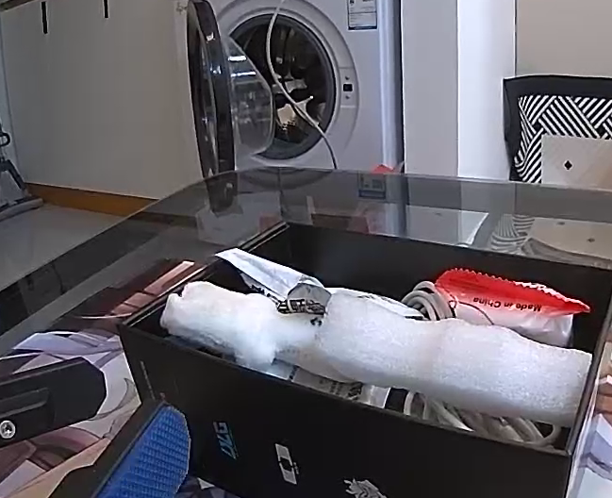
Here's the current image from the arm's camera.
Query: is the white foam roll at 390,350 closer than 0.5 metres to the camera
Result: Yes.
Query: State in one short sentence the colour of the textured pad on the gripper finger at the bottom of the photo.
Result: The textured pad is blue.
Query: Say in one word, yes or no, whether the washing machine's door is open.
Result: Yes
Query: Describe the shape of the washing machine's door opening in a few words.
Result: Round, like a circle
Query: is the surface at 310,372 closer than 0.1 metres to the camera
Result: No.
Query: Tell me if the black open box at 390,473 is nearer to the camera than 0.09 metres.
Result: No.
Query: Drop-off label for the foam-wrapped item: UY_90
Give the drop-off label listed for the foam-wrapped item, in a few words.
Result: UY_90
